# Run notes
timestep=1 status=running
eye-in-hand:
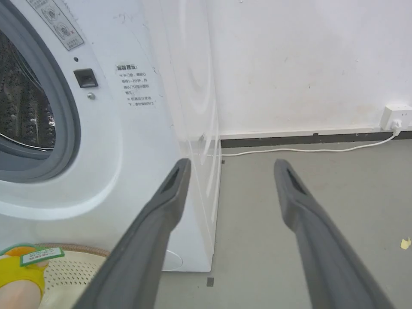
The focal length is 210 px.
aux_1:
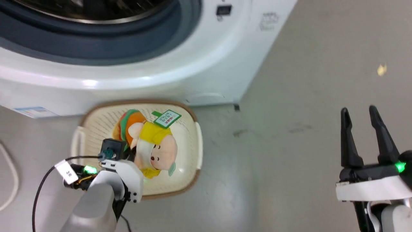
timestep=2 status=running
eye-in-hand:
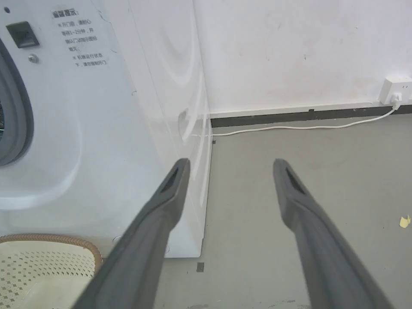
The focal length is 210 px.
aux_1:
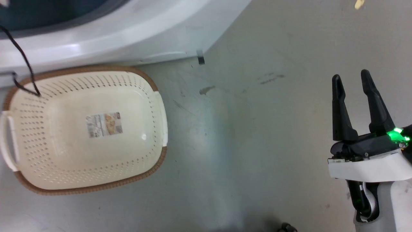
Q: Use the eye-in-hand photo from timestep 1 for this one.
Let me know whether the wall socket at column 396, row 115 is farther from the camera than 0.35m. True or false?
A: true
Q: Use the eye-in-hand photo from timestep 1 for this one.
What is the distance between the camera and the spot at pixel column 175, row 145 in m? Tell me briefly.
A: 0.282m or so.
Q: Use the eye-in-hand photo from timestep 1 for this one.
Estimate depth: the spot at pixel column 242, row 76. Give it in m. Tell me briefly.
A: That's 0.733m.
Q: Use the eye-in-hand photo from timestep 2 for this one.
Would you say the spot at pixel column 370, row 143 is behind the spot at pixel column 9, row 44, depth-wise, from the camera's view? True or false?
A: true
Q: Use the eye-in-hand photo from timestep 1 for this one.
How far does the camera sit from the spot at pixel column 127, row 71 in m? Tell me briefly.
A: Somewhere near 0.229m.
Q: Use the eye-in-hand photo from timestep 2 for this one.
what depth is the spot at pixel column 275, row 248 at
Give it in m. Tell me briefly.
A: Its depth is about 0.484m.
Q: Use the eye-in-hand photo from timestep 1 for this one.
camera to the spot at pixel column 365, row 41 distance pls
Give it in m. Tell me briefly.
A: The spot at pixel column 365, row 41 sits about 0.614m away.
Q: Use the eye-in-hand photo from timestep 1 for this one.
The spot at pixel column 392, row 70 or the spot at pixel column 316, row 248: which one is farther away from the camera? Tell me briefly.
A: The farther one is the spot at pixel column 392, row 70.
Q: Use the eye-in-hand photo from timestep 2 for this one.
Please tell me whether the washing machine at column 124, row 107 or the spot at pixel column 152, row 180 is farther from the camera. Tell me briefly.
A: Farther: the spot at pixel column 152, row 180
